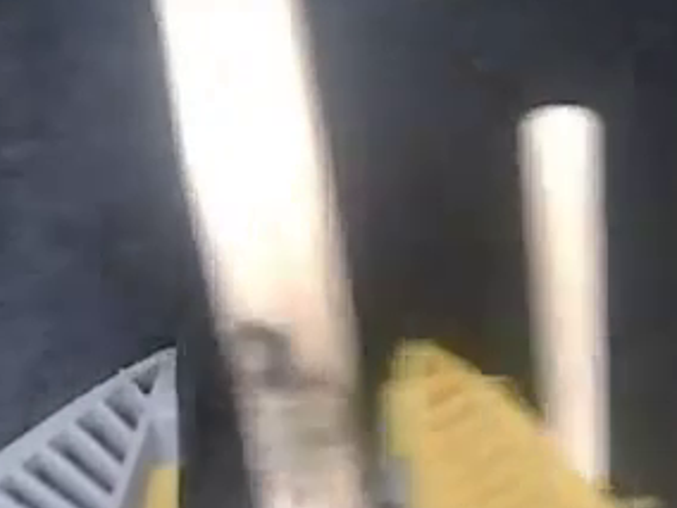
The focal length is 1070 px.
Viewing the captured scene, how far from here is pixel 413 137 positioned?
12.3cm

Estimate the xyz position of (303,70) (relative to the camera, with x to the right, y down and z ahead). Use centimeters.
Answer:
(-0.4, -2.1, 12.0)

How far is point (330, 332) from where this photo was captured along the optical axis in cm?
12.7

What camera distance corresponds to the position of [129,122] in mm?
121

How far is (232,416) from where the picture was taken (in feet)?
0.435

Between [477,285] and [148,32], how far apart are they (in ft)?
0.160

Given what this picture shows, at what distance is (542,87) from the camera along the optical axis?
122 millimetres

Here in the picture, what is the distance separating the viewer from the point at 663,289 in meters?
0.132

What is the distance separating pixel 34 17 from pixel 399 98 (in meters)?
0.041

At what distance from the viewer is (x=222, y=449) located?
0.134 metres

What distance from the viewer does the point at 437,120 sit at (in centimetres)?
12.3

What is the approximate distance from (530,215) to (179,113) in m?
0.043

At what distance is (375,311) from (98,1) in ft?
0.157

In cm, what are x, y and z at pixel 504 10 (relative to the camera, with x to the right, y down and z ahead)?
(1.8, -2.7, 11.9)

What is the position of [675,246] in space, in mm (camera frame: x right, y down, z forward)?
(41, -1, 130)

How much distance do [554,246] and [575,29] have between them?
0.026 m

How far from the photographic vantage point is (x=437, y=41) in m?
0.120

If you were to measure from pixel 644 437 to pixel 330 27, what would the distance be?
6.7cm
